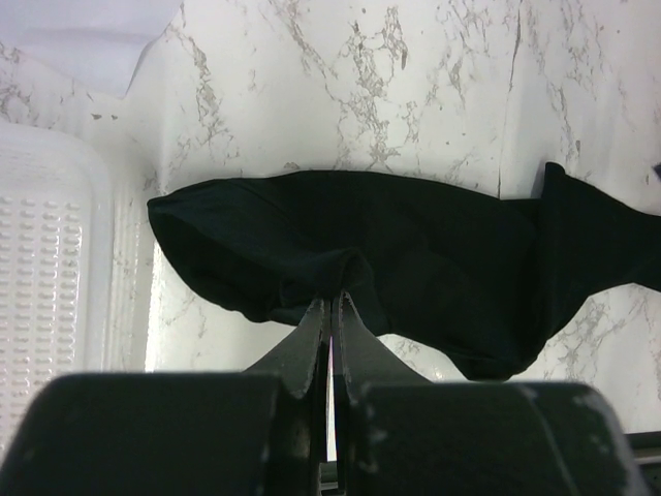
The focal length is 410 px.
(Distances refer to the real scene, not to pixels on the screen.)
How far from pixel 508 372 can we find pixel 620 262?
20.1cm

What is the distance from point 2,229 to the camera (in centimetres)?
32.4

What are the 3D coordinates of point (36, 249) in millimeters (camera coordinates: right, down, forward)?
(-249, 0, 332)

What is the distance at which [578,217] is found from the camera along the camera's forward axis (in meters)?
0.467

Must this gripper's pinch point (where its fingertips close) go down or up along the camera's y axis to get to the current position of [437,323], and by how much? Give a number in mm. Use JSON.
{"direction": "down", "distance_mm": 59}

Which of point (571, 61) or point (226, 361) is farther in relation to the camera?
point (571, 61)

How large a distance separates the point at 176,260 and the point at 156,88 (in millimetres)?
152

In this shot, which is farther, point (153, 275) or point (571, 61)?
point (571, 61)

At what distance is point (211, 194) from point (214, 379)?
1.086ft

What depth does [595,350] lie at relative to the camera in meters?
0.538

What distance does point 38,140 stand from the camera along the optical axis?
23.9 centimetres

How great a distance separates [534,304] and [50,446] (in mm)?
484

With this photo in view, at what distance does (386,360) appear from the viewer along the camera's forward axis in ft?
0.274

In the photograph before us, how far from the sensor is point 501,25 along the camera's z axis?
0.445 m

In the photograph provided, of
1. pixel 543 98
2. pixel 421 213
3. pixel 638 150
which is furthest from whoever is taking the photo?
pixel 638 150

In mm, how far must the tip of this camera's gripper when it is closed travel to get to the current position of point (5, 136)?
226

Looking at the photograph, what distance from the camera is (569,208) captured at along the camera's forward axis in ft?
1.518

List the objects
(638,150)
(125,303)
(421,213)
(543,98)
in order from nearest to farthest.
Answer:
1. (125,303)
2. (421,213)
3. (543,98)
4. (638,150)

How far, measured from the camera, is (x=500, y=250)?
0.444m

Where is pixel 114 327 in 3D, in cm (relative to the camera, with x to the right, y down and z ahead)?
(-20.0, 6.9, 36.0)

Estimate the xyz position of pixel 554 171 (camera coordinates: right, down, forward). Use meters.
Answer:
(0.251, -0.091, 0.463)

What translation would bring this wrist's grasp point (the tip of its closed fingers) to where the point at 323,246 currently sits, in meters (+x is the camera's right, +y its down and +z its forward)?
(-0.010, -0.022, 0.235)

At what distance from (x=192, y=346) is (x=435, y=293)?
24.5 centimetres

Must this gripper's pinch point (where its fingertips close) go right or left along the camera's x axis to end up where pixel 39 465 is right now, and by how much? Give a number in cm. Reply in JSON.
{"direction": "left", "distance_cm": 2.0}

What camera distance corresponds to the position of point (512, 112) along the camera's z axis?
1.513ft

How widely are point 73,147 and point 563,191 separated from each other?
47.5cm

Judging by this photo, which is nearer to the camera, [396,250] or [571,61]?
[396,250]
